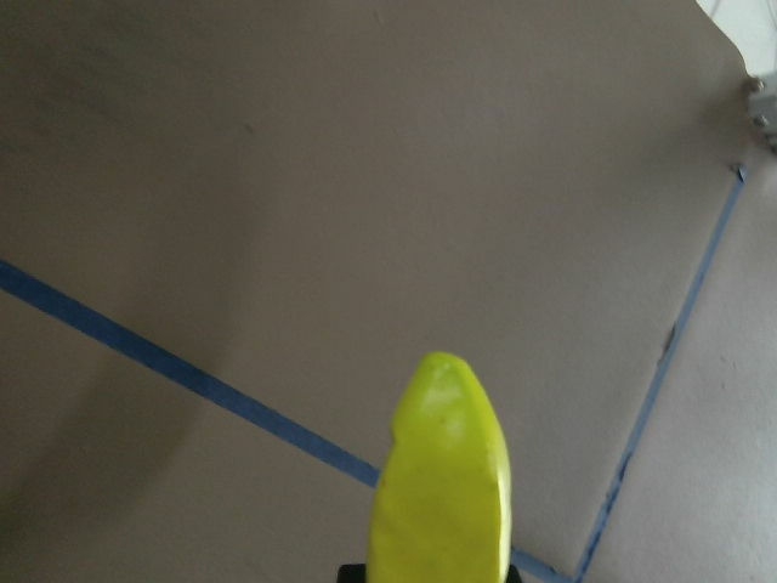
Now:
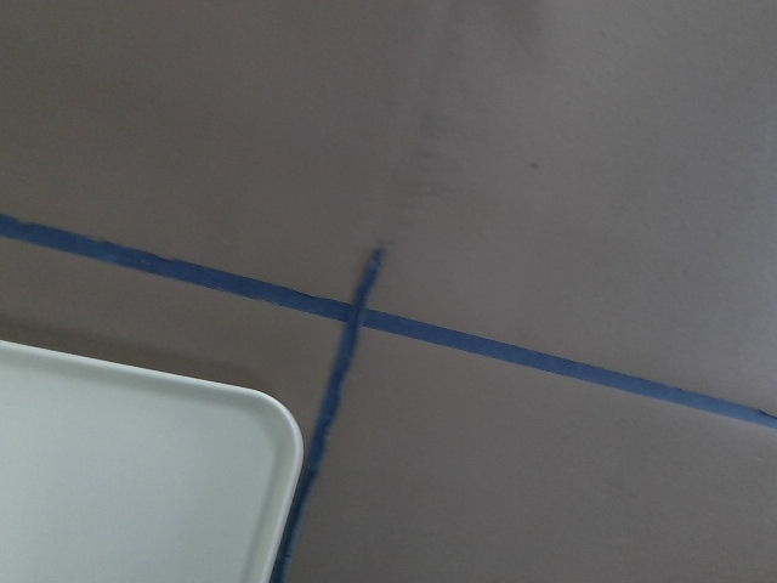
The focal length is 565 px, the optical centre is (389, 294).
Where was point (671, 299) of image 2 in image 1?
[383, 351]
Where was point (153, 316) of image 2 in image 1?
out of view
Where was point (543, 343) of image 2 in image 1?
[199, 353]
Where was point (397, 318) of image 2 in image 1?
out of view
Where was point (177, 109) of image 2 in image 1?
out of view
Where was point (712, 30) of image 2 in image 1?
[508, 82]
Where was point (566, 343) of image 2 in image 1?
[231, 362]
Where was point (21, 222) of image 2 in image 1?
out of view
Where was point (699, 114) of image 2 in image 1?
[471, 161]
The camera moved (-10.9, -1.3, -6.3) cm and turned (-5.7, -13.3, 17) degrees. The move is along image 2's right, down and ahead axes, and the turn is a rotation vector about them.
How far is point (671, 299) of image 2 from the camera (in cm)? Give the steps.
Same point in image 1: (383, 351)
Lens distortion: small
Without the rotation = (383, 351) rotated by (5.7, 13.3, -17) degrees = (523, 275)
Shift in x = 523 - 671 = -148 px
Pixels from centre = 523 - 389 = 134 px
Depth = (focal length * move right - pixels from centre * move ahead) / shift = (565 * (-10.9) - 134 * (-6.3)) / (-148) = (-6158.5 - (-844.2)) / (-148) = -5314.3 / (-148) = 35.9 cm
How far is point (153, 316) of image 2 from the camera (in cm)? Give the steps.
Same point in image 1: out of view, so can't triangulate
Depth ≈ 27.8 cm
